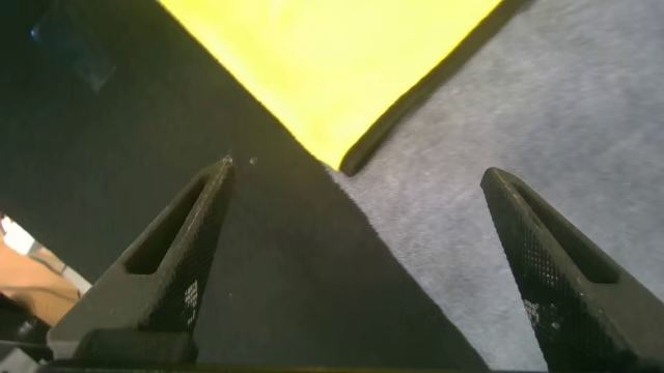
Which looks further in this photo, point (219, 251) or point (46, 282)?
point (46, 282)

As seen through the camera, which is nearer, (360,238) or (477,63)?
(477,63)

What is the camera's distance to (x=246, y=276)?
0.25 meters

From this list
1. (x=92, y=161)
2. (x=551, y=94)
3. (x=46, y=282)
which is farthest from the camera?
(x=46, y=282)

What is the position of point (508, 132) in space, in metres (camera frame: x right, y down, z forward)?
(0.114, -0.037, 0.214)

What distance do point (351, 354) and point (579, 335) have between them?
209 mm

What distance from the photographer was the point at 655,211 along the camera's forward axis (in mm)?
215

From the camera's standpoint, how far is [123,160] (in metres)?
0.24

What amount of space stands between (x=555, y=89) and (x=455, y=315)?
0.16 metres

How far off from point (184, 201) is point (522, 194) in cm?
10.3

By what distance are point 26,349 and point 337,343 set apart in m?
0.27

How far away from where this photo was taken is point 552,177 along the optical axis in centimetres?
21.6

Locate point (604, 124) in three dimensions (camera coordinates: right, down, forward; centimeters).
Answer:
(17.2, -4.1, 20.8)

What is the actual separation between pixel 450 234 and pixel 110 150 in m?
0.25

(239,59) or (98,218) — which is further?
(98,218)

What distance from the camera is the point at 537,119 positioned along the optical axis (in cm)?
21.1

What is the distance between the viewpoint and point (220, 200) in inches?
4.32

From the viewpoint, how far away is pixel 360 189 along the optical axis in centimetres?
22.7

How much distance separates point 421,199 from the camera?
0.22m

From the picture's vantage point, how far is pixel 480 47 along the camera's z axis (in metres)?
0.21

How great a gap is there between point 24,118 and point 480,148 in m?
0.32

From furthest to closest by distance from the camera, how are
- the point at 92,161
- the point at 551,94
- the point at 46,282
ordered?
1. the point at 46,282
2. the point at 92,161
3. the point at 551,94

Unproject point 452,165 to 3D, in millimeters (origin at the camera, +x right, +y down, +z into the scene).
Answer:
(80, -16, 219)
